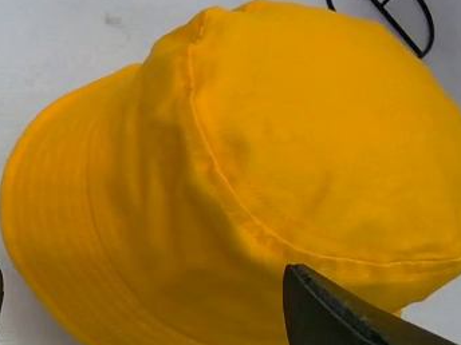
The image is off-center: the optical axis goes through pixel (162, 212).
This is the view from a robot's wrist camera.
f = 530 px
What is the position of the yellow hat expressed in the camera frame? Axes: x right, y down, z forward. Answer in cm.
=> (4.1, -2.6, 18.3)
